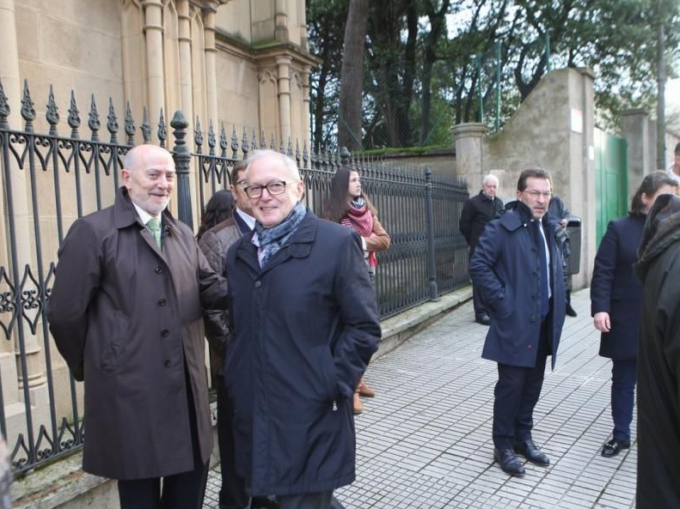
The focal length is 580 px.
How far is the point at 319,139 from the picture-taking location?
16.1 meters

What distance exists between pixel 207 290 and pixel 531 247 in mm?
2056

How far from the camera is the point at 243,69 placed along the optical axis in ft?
29.4

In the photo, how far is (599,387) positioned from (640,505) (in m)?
4.05

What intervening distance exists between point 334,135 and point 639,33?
9.34 m

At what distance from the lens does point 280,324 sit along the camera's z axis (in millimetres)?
2232

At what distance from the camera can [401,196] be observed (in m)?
7.58

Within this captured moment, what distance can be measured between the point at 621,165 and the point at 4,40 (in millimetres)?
12865

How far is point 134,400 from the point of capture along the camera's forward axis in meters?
2.36

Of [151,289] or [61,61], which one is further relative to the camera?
[61,61]

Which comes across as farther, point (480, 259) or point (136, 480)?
point (480, 259)

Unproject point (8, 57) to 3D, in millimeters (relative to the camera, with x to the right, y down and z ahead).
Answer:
(-2546, -1514, 4633)

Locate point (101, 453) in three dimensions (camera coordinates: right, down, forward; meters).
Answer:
(-0.95, 0.80, 2.39)

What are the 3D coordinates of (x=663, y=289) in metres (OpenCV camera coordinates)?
(0.71, 0.08, 1.25)

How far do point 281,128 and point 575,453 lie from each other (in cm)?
667

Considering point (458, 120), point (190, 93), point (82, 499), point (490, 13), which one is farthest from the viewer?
point (490, 13)

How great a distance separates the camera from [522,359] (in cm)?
354

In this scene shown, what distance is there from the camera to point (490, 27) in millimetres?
18290

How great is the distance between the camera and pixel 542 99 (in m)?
9.73

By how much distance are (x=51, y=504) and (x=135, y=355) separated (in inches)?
42.7

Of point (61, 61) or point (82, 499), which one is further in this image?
point (61, 61)

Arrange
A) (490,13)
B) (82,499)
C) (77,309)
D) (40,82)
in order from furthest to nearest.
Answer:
1. (490,13)
2. (40,82)
3. (82,499)
4. (77,309)

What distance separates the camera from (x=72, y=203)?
5336 mm
